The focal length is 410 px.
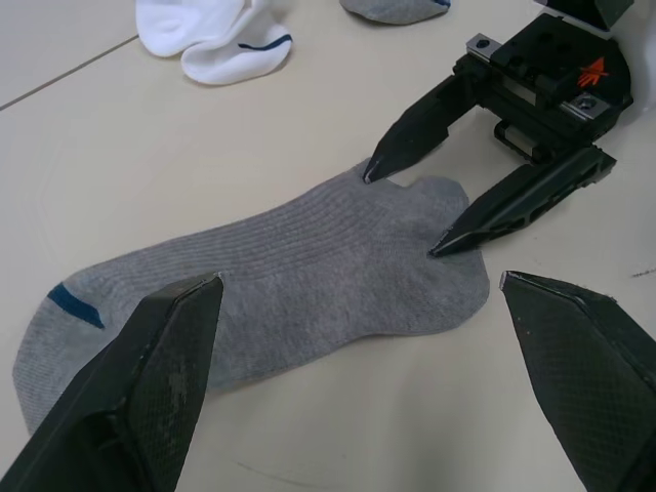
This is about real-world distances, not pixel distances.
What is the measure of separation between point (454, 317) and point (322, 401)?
63 millimetres

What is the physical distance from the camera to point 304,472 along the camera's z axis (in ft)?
0.453

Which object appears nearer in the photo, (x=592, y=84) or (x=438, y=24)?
(x=592, y=84)

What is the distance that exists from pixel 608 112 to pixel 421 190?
80 mm

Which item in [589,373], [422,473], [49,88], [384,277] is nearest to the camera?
[589,373]

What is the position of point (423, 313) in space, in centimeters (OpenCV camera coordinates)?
(4.0, 2.8, 16.5)

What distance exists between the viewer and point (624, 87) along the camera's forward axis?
15.1cm

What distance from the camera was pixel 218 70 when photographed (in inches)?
10.19

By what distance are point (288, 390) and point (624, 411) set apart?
0.114 metres

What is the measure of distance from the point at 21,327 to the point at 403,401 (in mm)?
159

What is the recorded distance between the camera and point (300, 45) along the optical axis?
0.287 m

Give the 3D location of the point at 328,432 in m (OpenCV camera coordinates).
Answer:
(0.001, 0.067, 0.145)

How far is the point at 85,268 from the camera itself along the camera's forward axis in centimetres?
18.4

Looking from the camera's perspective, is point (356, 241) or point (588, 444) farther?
point (356, 241)

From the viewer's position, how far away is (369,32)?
0.959ft

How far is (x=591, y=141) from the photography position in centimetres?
15.9

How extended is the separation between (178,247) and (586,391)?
0.524 ft

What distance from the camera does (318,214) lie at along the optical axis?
0.621 feet

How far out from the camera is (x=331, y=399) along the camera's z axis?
15.1 centimetres

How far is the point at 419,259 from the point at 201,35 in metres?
0.210

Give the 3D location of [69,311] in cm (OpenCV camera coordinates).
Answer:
(-10.1, 2.6, 15.8)

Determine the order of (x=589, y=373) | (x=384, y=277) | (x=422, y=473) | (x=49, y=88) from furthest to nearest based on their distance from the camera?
(x=49, y=88)
(x=384, y=277)
(x=422, y=473)
(x=589, y=373)

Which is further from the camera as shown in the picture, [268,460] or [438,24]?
[438,24]
